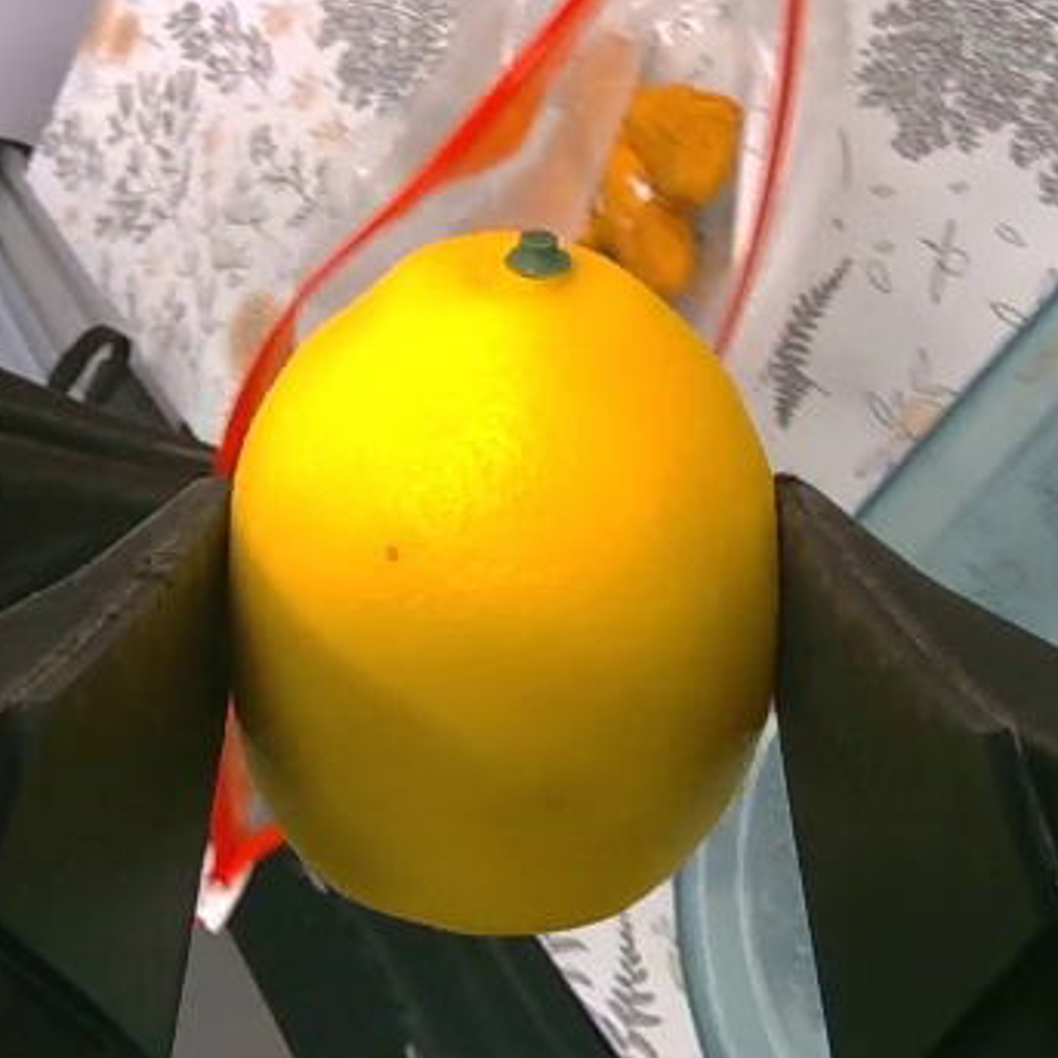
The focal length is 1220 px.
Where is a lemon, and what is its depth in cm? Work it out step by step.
Position in the image: (504, 482)
Endpoints: (504, 235), (504, 933)
Size in pixels = 933 - 235 = 698 px
Actual size ≈ 7.1 cm
Distance from the camera = focal length * actual size / size in pixels = 1220 * 7.1 / 698 = 12.4 cm
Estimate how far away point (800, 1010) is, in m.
0.31
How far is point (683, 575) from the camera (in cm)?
11.7
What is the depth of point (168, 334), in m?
0.56
